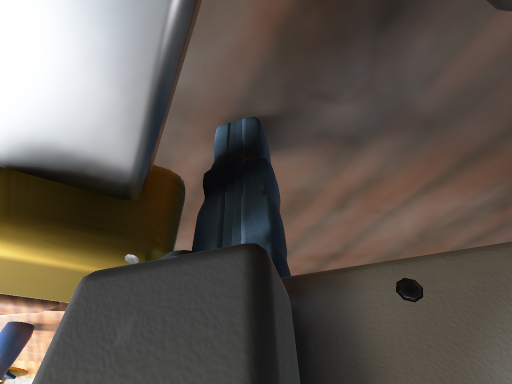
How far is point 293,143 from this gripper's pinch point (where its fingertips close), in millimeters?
26

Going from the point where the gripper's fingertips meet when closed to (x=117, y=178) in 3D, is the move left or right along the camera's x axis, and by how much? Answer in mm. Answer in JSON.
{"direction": "left", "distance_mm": 29}

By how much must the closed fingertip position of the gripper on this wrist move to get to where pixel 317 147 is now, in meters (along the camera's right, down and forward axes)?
(0.038, 0.004, 0.007)

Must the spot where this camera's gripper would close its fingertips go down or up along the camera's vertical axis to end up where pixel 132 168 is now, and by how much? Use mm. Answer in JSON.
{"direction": "down", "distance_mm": 22}

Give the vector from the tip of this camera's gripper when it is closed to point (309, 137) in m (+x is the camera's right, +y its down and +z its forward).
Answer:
(0.033, -0.001, 0.003)

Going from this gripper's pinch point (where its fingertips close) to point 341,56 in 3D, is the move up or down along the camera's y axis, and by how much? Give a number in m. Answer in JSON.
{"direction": "up", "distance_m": 0.028}

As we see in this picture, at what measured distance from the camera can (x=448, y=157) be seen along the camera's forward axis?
0.149 m

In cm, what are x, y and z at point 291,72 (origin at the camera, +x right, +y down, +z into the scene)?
(1.5, -5.1, 11.3)

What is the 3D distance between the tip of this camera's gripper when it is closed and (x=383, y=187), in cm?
9.4

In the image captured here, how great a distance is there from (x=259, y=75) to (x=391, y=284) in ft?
0.316

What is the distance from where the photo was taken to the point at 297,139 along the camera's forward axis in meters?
0.137

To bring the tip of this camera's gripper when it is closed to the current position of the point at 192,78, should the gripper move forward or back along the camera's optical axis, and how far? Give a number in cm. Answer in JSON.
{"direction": "back", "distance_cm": 2.1}

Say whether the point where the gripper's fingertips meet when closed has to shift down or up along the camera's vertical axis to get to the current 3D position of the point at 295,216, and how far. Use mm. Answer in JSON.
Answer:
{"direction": "down", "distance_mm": 45}

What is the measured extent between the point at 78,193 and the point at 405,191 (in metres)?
0.174

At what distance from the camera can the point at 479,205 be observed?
0.181m

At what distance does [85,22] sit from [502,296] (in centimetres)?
8.0

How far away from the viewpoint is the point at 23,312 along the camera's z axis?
94.3 centimetres

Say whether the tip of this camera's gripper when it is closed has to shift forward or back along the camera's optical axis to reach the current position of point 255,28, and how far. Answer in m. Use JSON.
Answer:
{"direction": "back", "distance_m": 0.033}

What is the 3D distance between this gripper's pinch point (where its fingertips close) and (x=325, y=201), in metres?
0.073

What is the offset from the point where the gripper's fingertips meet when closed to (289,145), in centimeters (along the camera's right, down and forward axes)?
(2.3, 0.3, 0.6)
